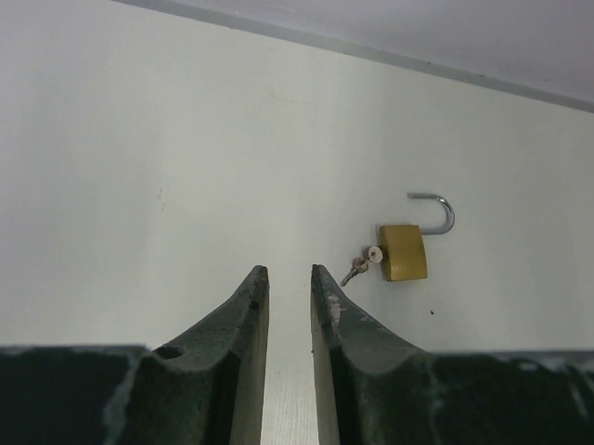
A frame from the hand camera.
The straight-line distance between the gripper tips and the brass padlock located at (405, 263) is 351 millimetres.
